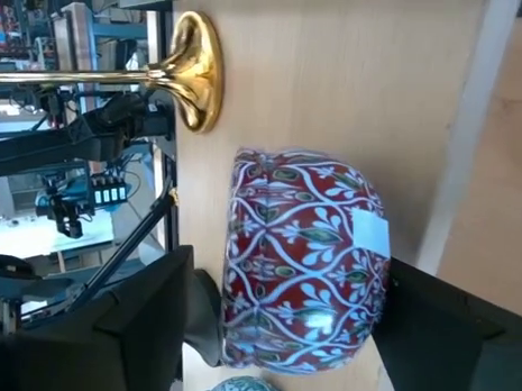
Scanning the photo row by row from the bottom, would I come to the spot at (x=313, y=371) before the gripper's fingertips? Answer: Yes.
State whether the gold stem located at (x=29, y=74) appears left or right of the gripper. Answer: Left.
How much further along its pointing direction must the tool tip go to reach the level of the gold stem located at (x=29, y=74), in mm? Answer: ~84 mm.
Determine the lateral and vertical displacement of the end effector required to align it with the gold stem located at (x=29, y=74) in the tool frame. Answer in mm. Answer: Left by 112 mm, up by 51 mm.
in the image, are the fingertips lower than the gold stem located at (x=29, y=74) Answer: Yes.
